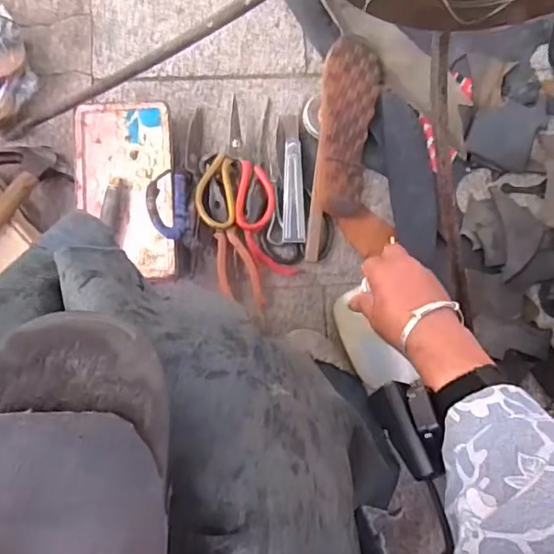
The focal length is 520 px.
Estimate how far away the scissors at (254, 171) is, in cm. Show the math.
Opposite edges: (267, 100), (266, 229)
Real span across the view ≈ 16.9 cm
Apparent span = √((267 − 266)² + (229 − 100)²) = 129 px
Distance from the camera = focal length × real span / apparent span = 520 × 16.9 / 129 = 68.1 cm
